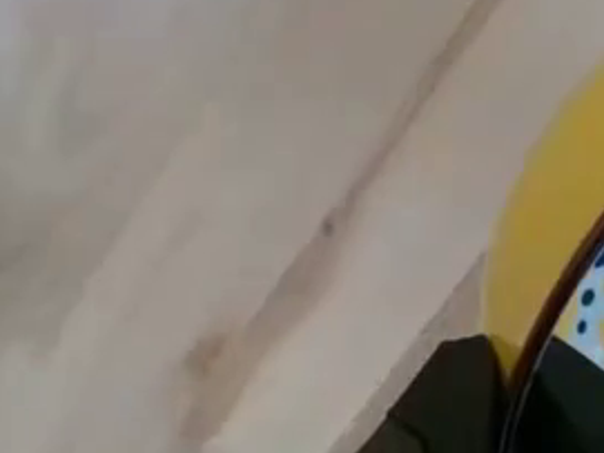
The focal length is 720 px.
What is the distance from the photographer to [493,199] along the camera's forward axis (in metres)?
0.218

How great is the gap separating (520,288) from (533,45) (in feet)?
0.435

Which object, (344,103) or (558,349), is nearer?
(558,349)

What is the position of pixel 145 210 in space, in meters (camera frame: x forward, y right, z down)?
(0.221, -0.045, -0.005)

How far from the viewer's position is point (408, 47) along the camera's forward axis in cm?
20.2

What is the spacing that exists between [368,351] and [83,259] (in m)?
0.092

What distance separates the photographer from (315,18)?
0.201m

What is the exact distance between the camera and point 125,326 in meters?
0.235

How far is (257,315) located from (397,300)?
1.76 inches

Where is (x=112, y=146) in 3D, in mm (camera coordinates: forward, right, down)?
(215, -52, -23)

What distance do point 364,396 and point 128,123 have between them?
4.52 inches

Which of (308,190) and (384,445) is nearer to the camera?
(384,445)

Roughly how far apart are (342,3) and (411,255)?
7.9cm

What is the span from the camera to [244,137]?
0.213 meters

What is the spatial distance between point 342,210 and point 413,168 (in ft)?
0.083

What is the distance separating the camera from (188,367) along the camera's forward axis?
0.241 meters

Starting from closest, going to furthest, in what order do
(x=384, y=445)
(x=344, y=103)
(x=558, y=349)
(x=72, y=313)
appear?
(x=384, y=445)
(x=558, y=349)
(x=344, y=103)
(x=72, y=313)

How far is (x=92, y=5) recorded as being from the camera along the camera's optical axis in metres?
0.201

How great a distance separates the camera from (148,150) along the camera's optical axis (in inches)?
8.45

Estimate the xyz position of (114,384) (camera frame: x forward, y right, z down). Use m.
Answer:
(0.243, -0.058, 0.051)

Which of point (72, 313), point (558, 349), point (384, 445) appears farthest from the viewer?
point (72, 313)

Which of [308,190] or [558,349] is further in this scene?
[308,190]

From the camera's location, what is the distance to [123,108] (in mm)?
210
